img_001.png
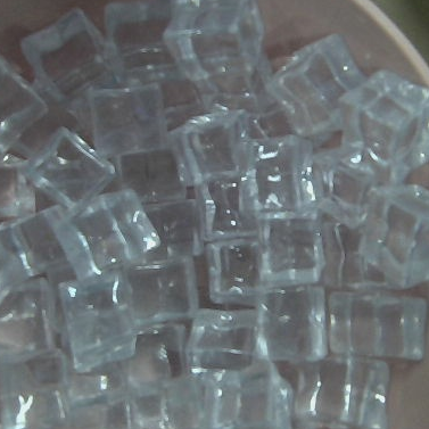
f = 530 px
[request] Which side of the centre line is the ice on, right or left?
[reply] right
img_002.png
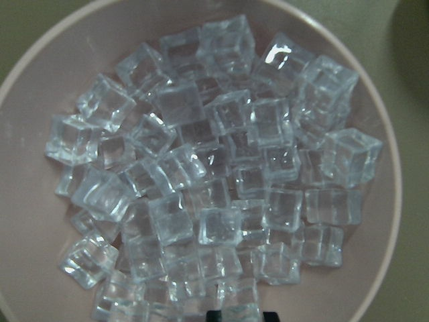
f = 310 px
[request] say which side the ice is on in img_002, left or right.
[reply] left
